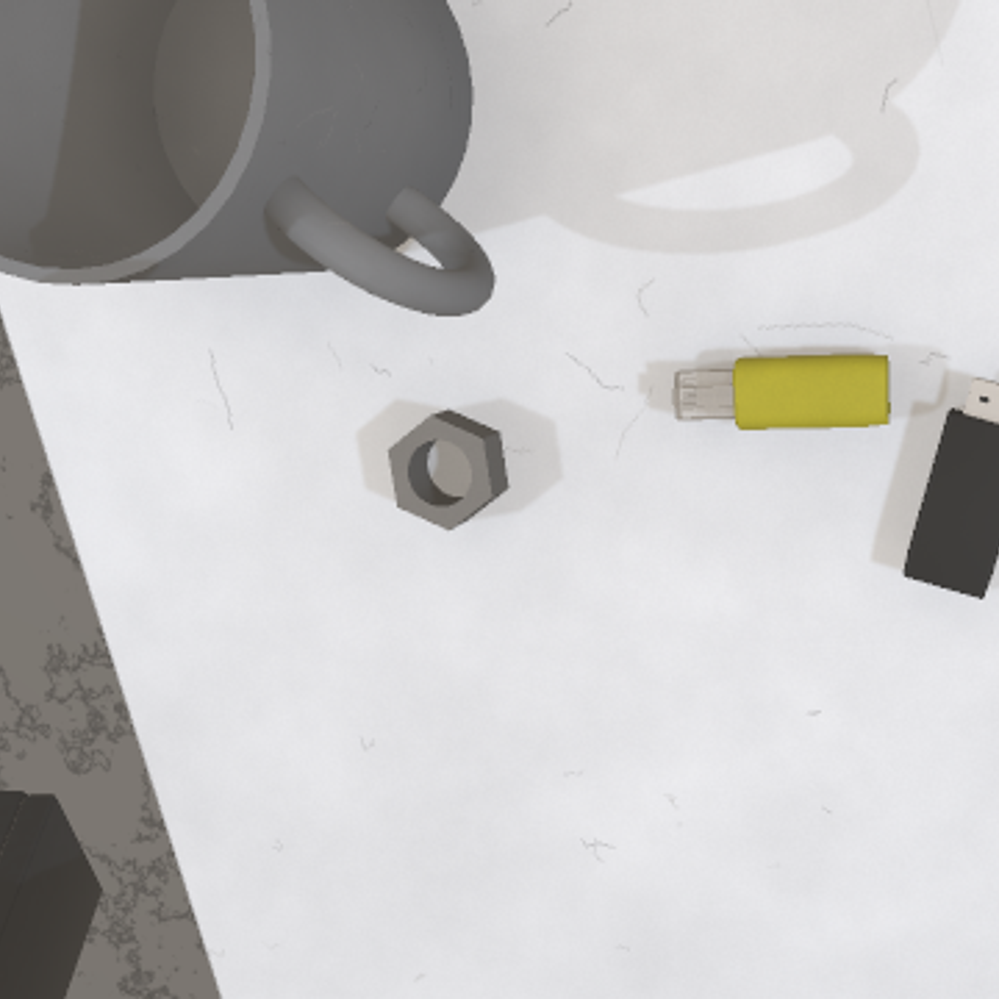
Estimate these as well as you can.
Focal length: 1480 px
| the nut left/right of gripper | left |
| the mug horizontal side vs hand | left |
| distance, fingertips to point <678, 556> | 26.5 centimeters |
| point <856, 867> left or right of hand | right |
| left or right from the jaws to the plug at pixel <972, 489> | right |
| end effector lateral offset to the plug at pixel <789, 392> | 3.0 centimeters right |
